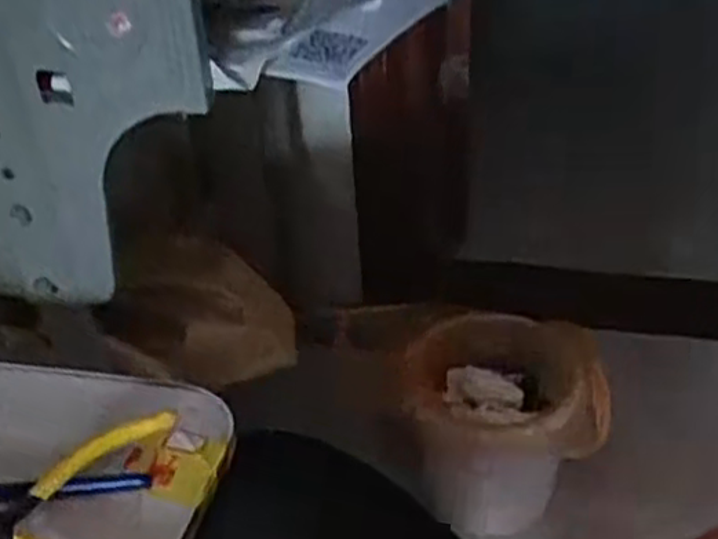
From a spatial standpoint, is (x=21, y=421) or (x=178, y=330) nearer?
(x=21, y=421)

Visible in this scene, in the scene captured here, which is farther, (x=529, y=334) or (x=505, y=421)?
(x=529, y=334)

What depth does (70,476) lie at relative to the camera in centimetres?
44.7

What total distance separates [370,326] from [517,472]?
9.34 inches

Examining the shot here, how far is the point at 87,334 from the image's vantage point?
2.589ft

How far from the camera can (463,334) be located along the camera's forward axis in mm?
1042

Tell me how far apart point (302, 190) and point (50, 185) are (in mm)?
642

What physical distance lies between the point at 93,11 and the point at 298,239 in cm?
80.0

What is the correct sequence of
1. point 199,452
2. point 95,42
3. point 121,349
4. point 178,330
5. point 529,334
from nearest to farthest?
point 199,452 → point 95,42 → point 121,349 → point 178,330 → point 529,334

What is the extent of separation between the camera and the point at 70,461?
45.0 centimetres

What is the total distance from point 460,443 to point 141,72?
536mm

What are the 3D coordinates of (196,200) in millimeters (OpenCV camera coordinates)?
(-218, -90, 1192)

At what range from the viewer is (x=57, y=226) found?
0.607 metres

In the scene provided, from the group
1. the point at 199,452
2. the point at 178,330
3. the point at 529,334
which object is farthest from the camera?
the point at 529,334

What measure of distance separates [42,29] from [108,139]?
74 millimetres

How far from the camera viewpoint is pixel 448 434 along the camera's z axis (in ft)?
2.978

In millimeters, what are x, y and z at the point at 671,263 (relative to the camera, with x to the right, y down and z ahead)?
(498, -6, 1429)

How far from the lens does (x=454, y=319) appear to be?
102.8 centimetres

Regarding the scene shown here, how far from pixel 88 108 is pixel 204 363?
0.424m

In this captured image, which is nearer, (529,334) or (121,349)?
(121,349)

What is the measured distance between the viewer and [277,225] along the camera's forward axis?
127.2cm

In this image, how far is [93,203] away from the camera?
23.19 inches

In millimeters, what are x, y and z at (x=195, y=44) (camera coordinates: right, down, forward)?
(-92, -125, 508)
